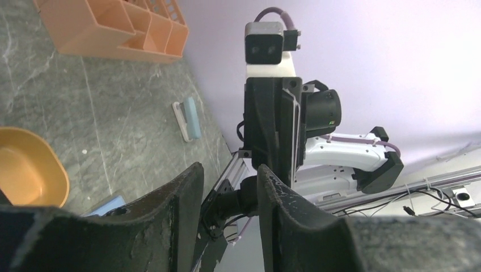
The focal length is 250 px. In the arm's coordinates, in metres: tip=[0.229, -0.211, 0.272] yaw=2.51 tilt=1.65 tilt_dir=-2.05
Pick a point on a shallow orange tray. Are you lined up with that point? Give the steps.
Shallow orange tray: pixel (34, 178)
Spot straight below the gripper: left of the image
Gap right in the image: about -0.018 m (as if seen from straight overhead; perspective puts the point's pixel right of the landing spot)
Gap up in the image: about 0.079 m
Image right, in the arm's axes = (cos(yaw), sin(yaw)) = (cos(2.51), sin(2.51)) = (-0.807, 0.590)
Image up, in the arm's axes = (-sin(yaw), cos(yaw)) = (-0.590, -0.807)
Move = gap right * image right + gap up * image up = -0.018 * (-0.807, 0.590) + 0.079 * (-0.590, -0.807) = (-0.032, -0.074) m
New position = tip + move = (0.229, -0.211) + (-0.032, -0.074) = (0.197, -0.285) m
Length of the move = sqrt((-0.032)^2 + (-0.074)^2) = 0.081 m
Lined up (within 0.02 m)? 0.081 >= 0.02, so no
